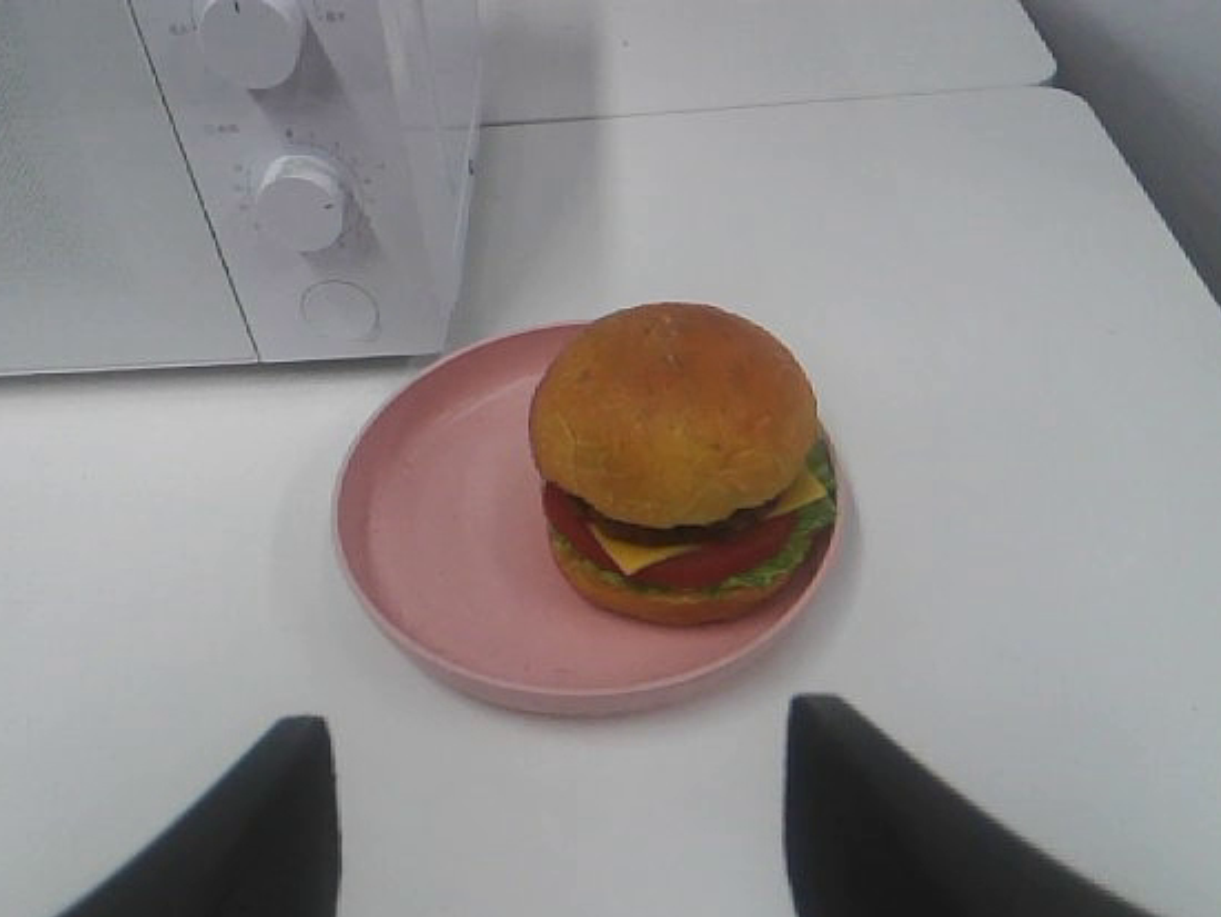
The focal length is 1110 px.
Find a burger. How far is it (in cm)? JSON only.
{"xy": [682, 460], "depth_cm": 37.2}
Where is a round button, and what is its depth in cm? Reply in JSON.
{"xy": [342, 311], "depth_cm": 51.9}
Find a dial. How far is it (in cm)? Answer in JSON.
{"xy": [254, 38], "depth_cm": 40.7}
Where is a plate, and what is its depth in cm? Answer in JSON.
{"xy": [440, 527], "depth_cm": 46.8}
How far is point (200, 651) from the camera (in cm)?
44.5
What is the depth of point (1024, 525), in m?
0.45
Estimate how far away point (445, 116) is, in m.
0.57
